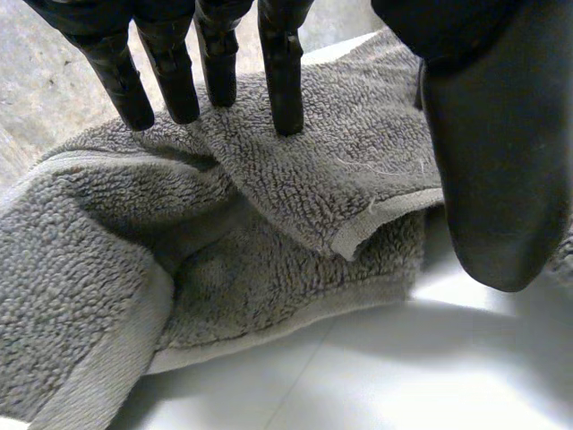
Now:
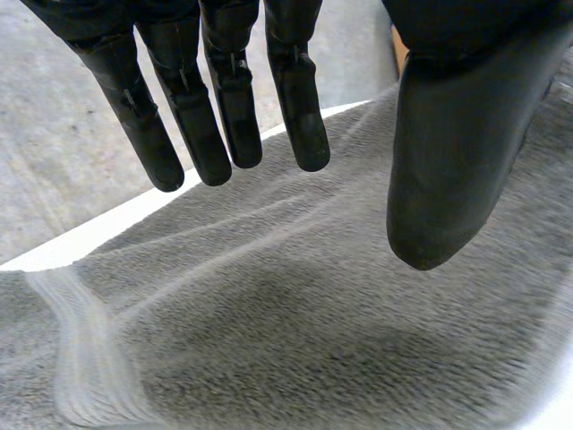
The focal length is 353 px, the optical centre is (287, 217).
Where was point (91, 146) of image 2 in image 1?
[74, 102]
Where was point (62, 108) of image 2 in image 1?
[33, 58]
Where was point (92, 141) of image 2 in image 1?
[74, 96]
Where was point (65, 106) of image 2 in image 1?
[37, 55]
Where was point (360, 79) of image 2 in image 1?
[352, 15]
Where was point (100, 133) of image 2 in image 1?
[82, 86]
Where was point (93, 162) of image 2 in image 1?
[79, 121]
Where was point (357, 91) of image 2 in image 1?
[351, 29]
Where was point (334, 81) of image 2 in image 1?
[326, 19]
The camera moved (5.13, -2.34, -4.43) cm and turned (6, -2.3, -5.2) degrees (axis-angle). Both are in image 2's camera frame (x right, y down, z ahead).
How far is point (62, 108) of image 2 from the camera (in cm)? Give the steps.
In image 1: (33, 58)
Lens distortion: small
Corrected for the turn = (33, 58) rotated by (-6, 2.3, 5.2) degrees = (77, 84)
Shift in y = 84 - 108 = -24 px
Pixels from centre = 84 - 217 = -133 px
Depth = (focal length * move down - pixels from centre * move ahead) / shift = (353 * (-2.34) - (-133) * (-4.43)) / (-24) = (-826.02 - 589.19) / (-24) = -1415.21 / (-24) = 59.0 cm
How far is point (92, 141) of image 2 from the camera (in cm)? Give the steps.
In image 1: (74, 96)
Lens distortion: small
Corrected for the turn = (74, 96) rotated by (-6, 2.3, 5.2) degrees = (109, 121)
Shift in y = 121 - 141 = -20 px
Pixels from centre = 121 - 217 = -96 px
Depth = (focal length * move down - pixels from centre * move ahead) / shift = (353 * (-2.34) - (-96) * (-4.43)) / (-20) = (-826.02 - 425.28) / (-20) = -1251.3 / (-20) = 62.6 cm
